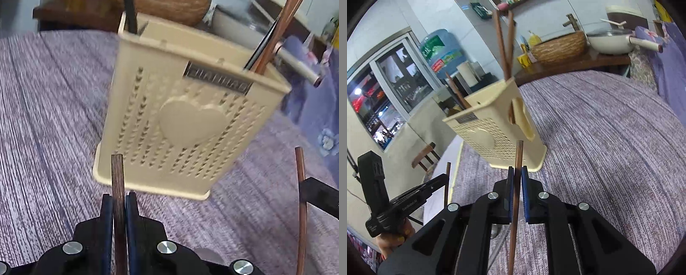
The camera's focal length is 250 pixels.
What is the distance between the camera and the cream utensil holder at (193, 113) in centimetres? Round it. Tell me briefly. Around 19 centimeters.
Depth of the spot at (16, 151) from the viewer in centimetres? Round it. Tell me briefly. About 22 centimeters from the camera.
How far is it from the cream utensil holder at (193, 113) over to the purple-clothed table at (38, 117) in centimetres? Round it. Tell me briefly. My estimate is 20 centimeters.
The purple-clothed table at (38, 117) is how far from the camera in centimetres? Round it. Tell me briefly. Close to 27 centimeters.
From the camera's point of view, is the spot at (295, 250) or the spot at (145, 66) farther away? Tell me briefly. The more distant is the spot at (295, 250).
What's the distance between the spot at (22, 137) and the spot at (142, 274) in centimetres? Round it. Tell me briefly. Close to 24 centimeters.
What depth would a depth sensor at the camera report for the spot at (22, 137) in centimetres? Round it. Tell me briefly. Looks like 24 centimeters.
